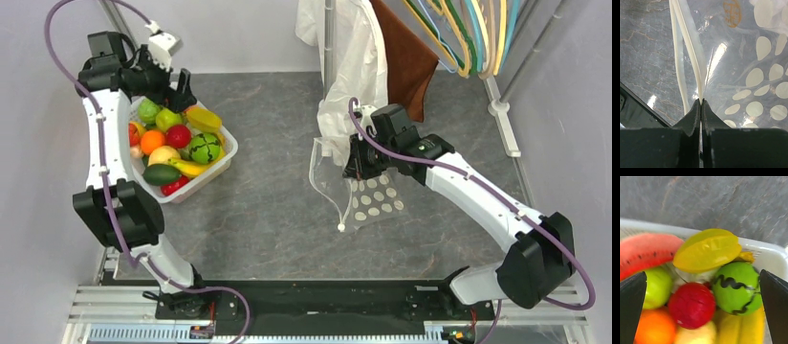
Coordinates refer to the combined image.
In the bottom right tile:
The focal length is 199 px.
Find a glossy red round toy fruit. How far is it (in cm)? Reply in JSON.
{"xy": [691, 304], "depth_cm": 26.6}
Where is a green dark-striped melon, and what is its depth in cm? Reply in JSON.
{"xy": [738, 287], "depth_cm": 27.5}
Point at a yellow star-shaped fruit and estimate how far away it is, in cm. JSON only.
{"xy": [707, 250], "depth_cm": 26.2}
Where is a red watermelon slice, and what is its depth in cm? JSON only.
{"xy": [633, 257], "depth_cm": 29.2}
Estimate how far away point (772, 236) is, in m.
0.408
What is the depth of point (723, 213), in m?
0.419
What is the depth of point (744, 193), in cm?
41.8
